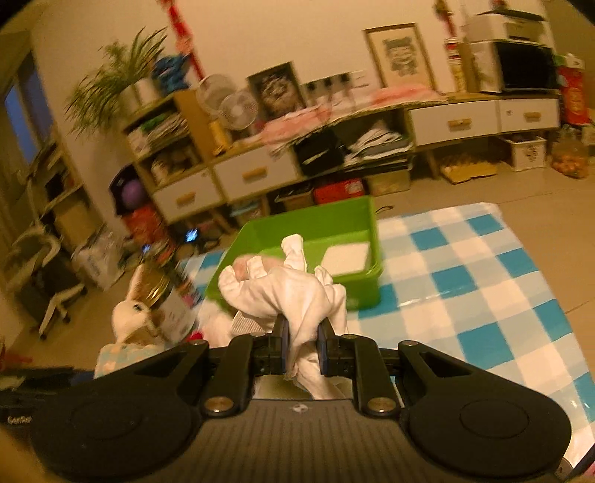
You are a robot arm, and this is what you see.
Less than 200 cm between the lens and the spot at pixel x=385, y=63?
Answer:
yes
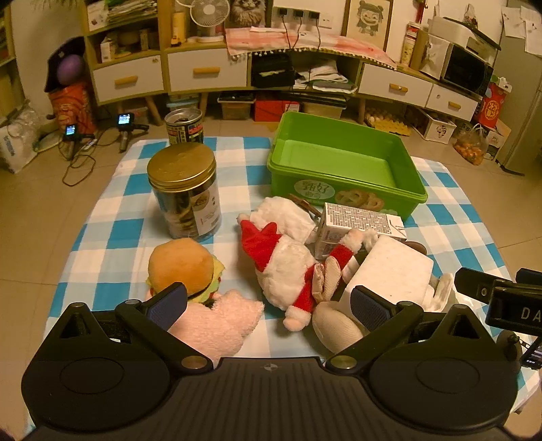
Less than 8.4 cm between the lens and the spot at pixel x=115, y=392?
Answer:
yes
